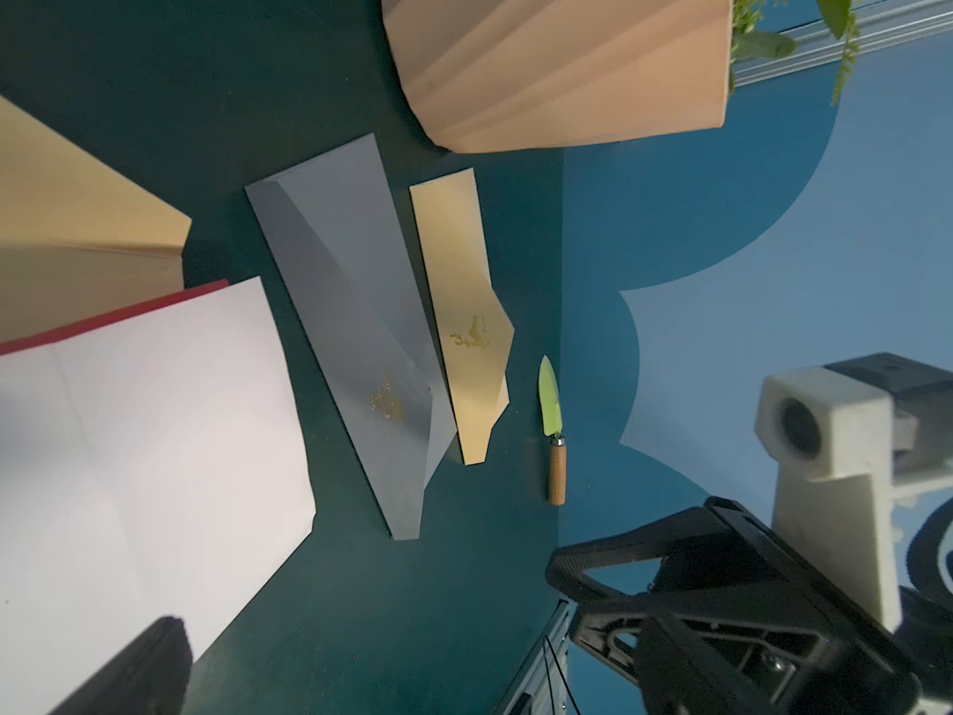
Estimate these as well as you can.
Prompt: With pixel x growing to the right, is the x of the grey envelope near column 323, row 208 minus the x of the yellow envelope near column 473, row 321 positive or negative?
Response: negative

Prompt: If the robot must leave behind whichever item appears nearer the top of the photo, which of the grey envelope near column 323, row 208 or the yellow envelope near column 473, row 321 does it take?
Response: the yellow envelope

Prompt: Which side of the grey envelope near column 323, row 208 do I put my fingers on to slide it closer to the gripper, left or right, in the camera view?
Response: left

